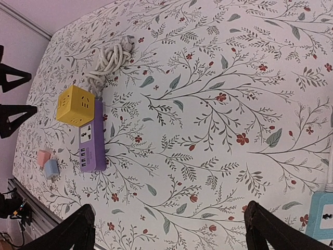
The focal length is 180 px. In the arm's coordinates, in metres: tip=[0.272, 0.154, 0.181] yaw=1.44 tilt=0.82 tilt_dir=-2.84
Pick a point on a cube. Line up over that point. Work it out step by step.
Cube: at (75, 106)
Going straight down, the gripper lands at: (217, 189)
Offset right in the image: about -0.225 m
Offset up in the image: about 0.145 m
Image right, in the arm's axes = (cos(yaw), sin(yaw)) = (cos(1.44), sin(1.44)) = (0.130, 0.991)
Image up, in the arm's axes = (-sin(yaw), cos(yaw)) = (-0.991, 0.130)
Move = offset right * image right + offset up * image up = -0.225 * (0.130, 0.991) + 0.145 * (-0.991, 0.130) = (-0.173, -0.204) m
Target = tip + move = (0.272, 0.154) + (-0.173, -0.204) = (0.099, -0.050) m
Distance to move = sqrt((-0.173)^2 + (-0.204)^2) = 0.267 m
Lined up before moving (within 0.02 m)? 0.267 >= 0.02, so no
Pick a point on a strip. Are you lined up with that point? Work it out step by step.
Strip: at (93, 142)
Going straight down, the gripper lands at: (217, 189)
Offset right in the image: about -0.224 m
Offset up in the image: about 0.086 m
Image right, in the arm's axes = (cos(yaw), sin(yaw)) = (cos(1.44), sin(1.44)) = (0.130, 0.991)
Image up, in the arm's axes = (-sin(yaw), cos(yaw)) = (-0.991, 0.130)
Move = offset right * image right + offset up * image up = -0.224 * (0.130, 0.991) + 0.086 * (-0.991, 0.130) = (-0.114, -0.211) m
Target = tip + move = (0.272, 0.154) + (-0.114, -0.211) = (0.158, -0.057) m
Distance to move = sqrt((-0.114)^2 + (-0.211)^2) = 0.240 m
Lined up (within 0.02 m)? 0.240 >= 0.02, so no
